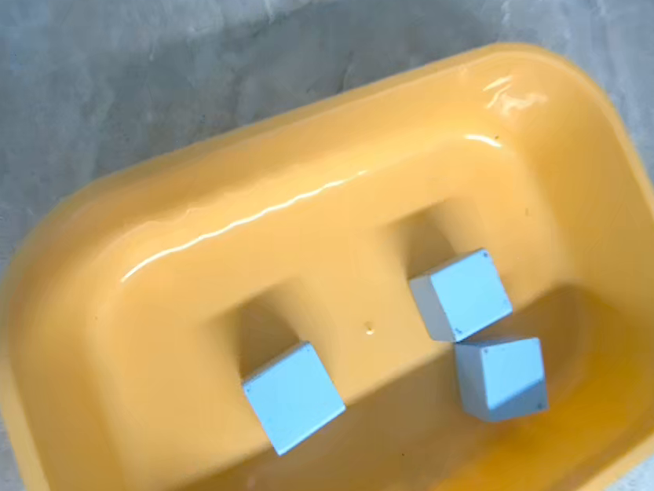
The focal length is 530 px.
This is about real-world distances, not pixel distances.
| point 443,105 distance from point 60,349 | 0.179 metres |
| more distant of point 60,349 / point 359,470 | point 359,470 |
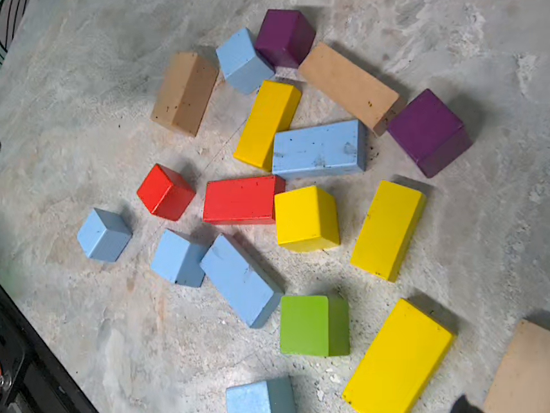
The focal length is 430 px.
| point 192,370 distance from point 278,216 | 0.125 metres |
| more distant of point 103,60 / point 192,370 | point 103,60 |
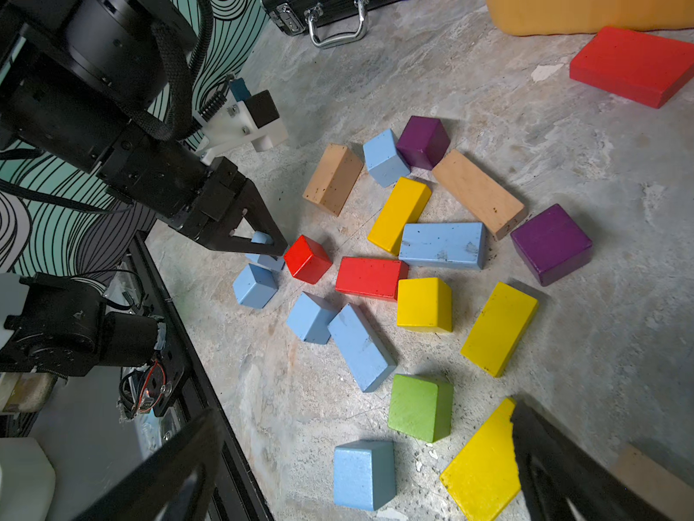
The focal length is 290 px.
| point 362,304 distance from point 345,467 | 0.111 metres |
| more distant of point 266,119 / point 194,350 | point 194,350 |
